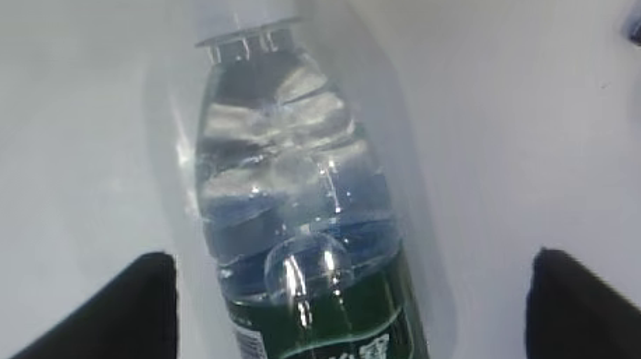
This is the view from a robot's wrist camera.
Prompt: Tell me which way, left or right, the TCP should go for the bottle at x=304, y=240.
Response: Left

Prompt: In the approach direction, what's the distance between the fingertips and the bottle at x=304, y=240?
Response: Roughly 7.0 centimetres

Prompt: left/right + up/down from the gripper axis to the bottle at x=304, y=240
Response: 1.3 centimetres to the left; 3.0 centimetres down

